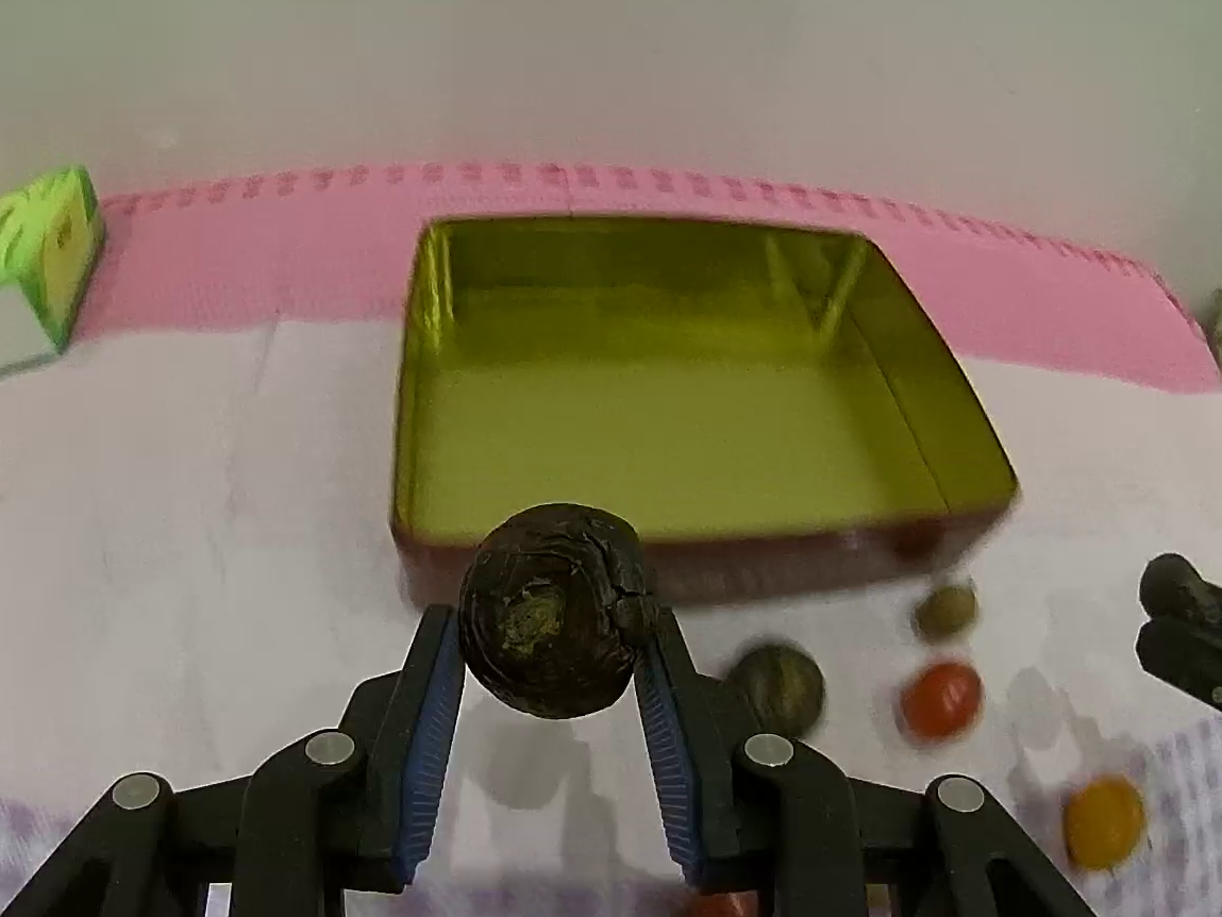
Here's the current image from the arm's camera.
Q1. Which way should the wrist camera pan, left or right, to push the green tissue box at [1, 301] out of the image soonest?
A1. right

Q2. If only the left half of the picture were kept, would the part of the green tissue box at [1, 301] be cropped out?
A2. no

